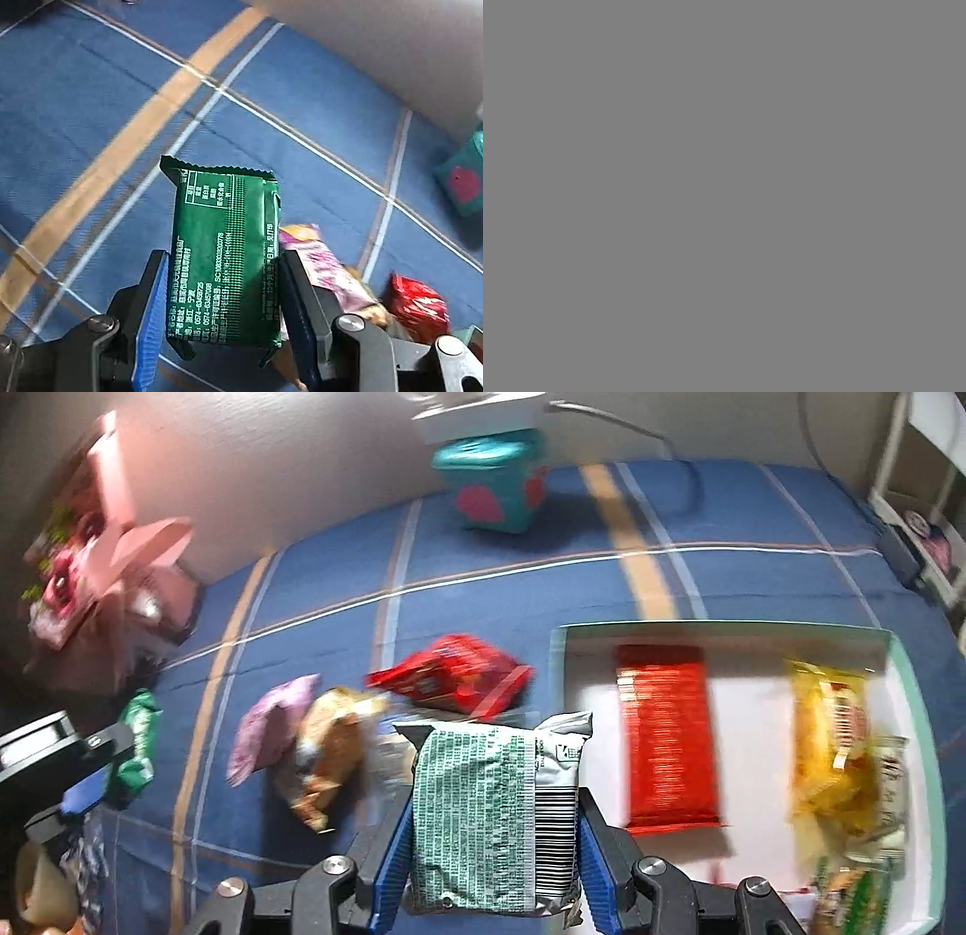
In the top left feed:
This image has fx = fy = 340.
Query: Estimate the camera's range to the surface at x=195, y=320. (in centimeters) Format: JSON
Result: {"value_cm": 10.9}
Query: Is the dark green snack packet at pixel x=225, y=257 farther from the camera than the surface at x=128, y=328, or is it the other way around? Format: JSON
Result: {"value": "dark green snack packet at pixel x=225, y=257"}
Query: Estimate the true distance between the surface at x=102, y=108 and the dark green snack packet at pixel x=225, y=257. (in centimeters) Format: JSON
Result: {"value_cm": 21.6}
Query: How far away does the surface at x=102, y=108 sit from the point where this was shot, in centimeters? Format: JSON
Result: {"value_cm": 27.3}
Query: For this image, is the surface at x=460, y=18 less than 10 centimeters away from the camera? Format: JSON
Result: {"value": false}
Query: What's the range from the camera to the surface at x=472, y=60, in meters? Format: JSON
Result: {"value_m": 0.314}
